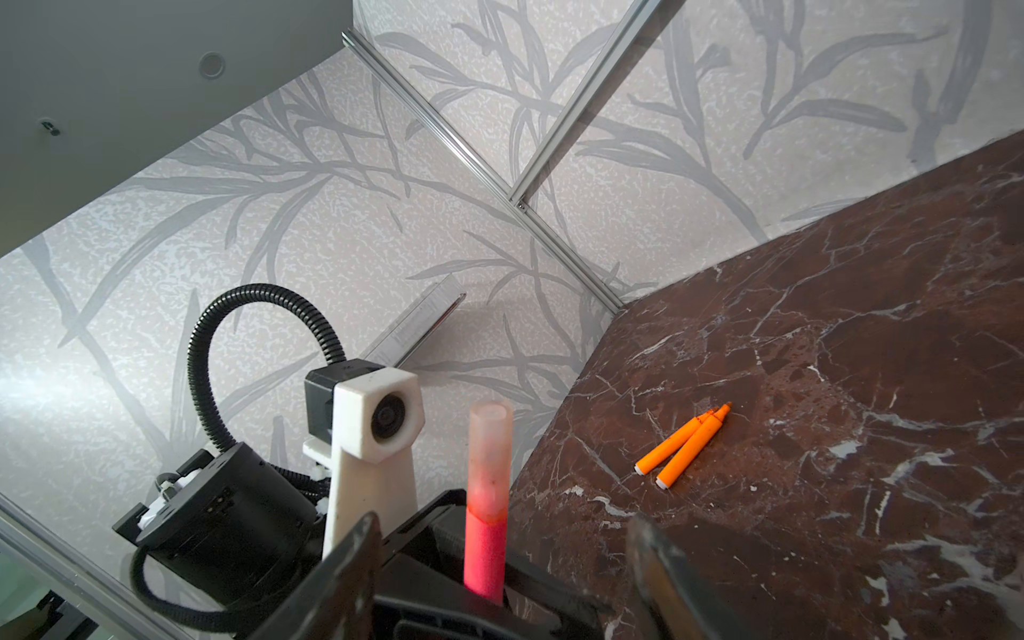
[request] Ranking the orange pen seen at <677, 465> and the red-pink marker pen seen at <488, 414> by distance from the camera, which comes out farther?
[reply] The more distant is the orange pen.
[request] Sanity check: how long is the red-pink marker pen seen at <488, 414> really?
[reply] Estimated 7 cm.
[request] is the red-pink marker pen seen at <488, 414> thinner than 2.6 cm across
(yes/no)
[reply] Yes.
